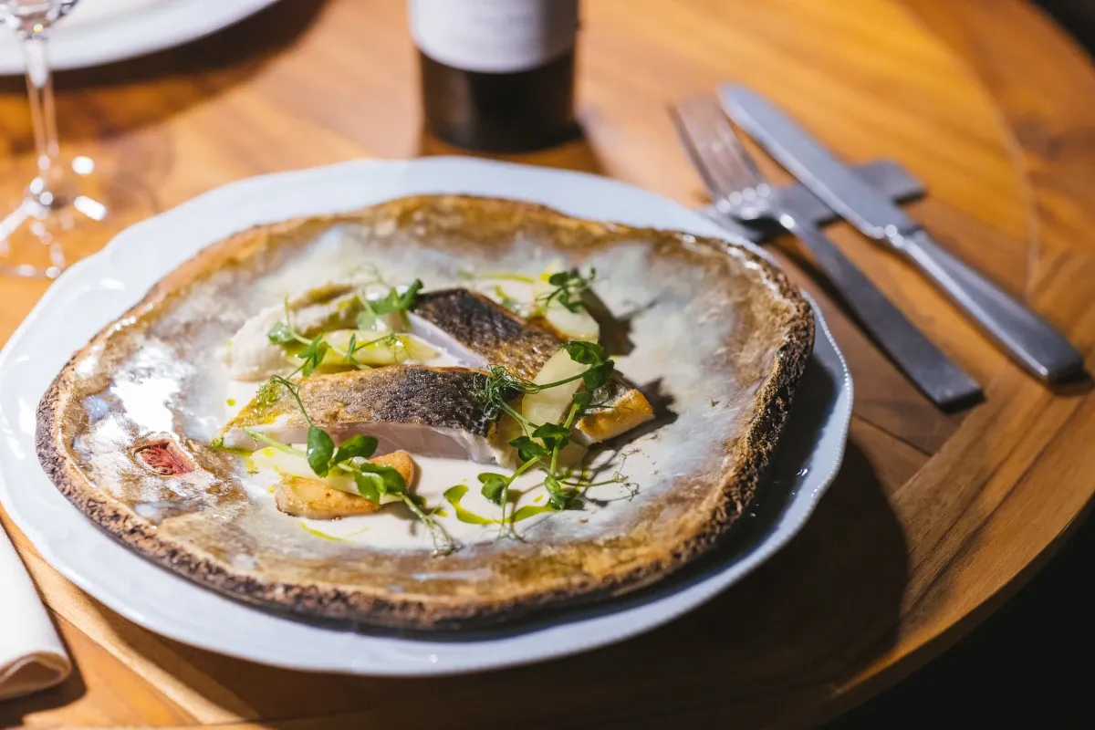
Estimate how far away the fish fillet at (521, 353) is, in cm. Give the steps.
Endpoints: (425, 293), (633, 429)
True size ≈ 8.1 cm
Size in the image = √((633 - 425)² + (429 - 293)²) = 249 px
Focal length ≈ 2250 px
Depth = focal length × true size / size in the image = 2250 × 8.1 / 249 = 73.2 cm
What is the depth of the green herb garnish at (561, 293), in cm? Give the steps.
Endpoints: (540, 277), (594, 277)
True size ≈ 1.8 cm
Size in the image = 594 - 540 = 54 px
Depth = focal length × true size / size in the image = 2250 × 1.8 / 54 = 75.0 cm
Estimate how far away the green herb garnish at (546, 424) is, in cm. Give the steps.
Endpoints: (597, 344), (507, 532)
True size ≈ 6.5 cm
Size in the image = √((597 - 507)² + (532 - 344)²) = 208 px
Depth = focal length × true size / size in the image = 2250 × 6.5 / 208 = 70.3 cm
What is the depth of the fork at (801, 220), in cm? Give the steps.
Endpoints: (669, 108), (980, 399)
True size ≈ 15.6 cm
Size in the image = √((980 - 669)² + (399 - 108)²) = 426 px
Depth = focal length × true size / size in the image = 2250 × 15.6 / 426 = 82.4 cm
